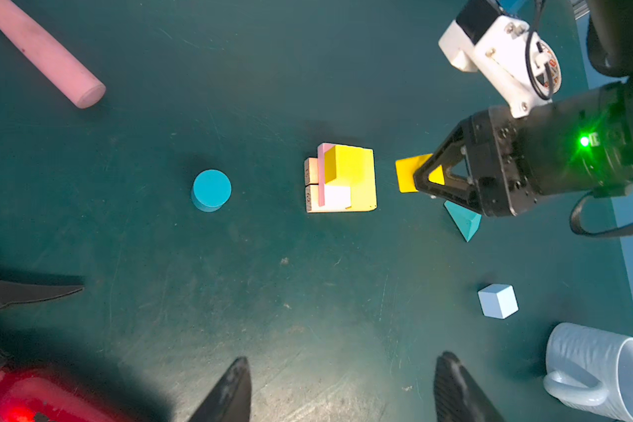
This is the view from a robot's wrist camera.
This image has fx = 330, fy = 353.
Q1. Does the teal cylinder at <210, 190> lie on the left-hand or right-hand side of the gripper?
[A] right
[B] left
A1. B

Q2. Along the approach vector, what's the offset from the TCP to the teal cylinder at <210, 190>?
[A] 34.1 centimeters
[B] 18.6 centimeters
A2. B

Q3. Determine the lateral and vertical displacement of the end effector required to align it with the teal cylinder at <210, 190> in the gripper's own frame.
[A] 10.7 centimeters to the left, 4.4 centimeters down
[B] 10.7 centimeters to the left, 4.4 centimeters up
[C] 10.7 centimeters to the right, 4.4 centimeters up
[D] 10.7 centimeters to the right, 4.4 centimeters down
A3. A

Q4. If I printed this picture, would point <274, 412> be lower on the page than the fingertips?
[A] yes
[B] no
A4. A

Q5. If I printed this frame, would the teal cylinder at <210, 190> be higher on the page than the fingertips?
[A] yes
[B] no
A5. A

